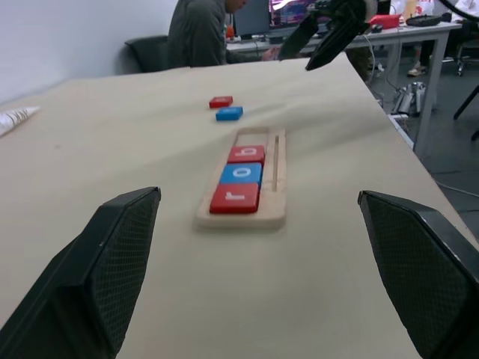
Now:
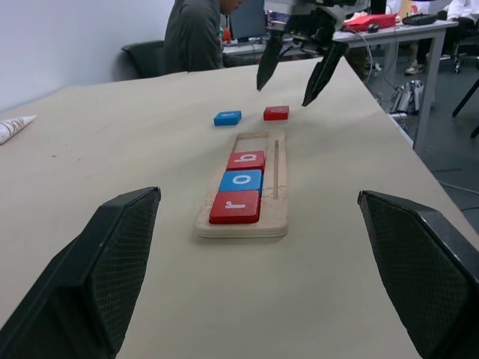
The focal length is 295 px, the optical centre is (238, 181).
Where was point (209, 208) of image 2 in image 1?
[209, 199]
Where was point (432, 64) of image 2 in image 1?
[434, 66]
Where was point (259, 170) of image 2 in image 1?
[259, 164]
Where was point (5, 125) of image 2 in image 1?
[9, 115]
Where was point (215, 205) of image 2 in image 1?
[216, 196]
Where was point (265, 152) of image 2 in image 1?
[265, 146]
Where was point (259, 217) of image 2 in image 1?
[258, 208]
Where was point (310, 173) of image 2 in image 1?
[309, 167]
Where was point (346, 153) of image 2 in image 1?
[344, 150]
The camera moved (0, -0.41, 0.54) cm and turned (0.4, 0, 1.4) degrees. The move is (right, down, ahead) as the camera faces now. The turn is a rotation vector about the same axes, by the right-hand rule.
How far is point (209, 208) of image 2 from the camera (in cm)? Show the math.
Match in image 1: (209, 199)
Lens distortion: small
Without the rotation = (209, 199) rotated by (-0.4, 0, -1.4) degrees = (209, 202)
Shift in y = 202 - 208 = -6 px, too small to triangulate
Depth by eye ~ 21.0 cm
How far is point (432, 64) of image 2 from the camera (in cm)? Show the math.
Match in image 1: (434, 66)
Lens distortion: small
Without the rotation = (434, 66) rotated by (-0.4, 0, -1.4) degrees = (431, 64)
Shift in x = 431 - 432 = -1 px, too small to triangulate
Depth by eye ~ 132.4 cm
